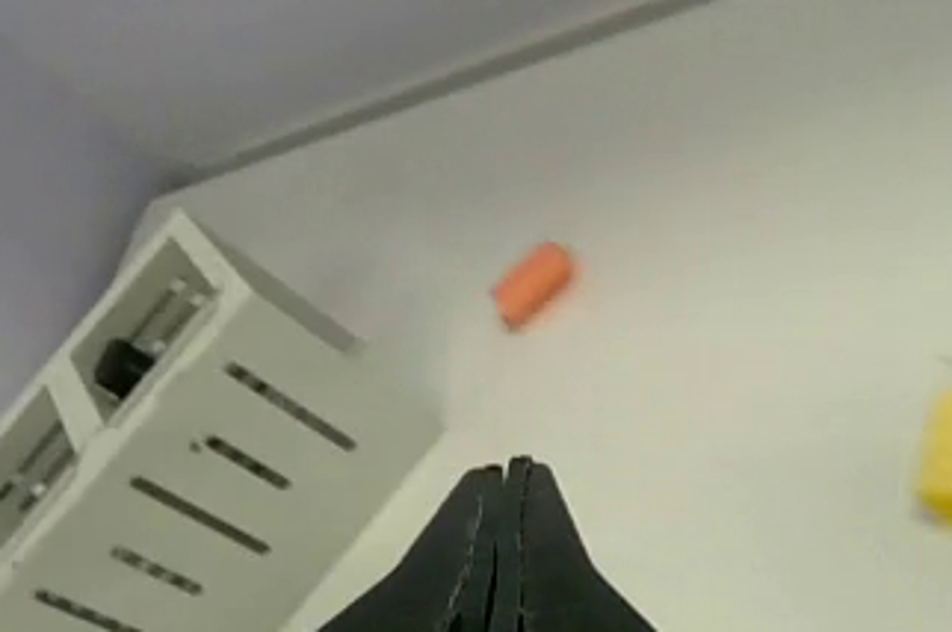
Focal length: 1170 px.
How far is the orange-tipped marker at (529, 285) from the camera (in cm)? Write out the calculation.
Physical size: about 4.5 cm
Edges: (500, 315), (567, 248)
Apparent size = sqrt((567 - 500)^2 + (315 - 248)^2) = 95 px
Distance from the camera = focal length * physical size / apparent size = 1170 * 4.5 / 95 = 55.4 cm
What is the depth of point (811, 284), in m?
0.47
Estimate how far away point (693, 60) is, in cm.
60.0
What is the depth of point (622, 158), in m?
0.59
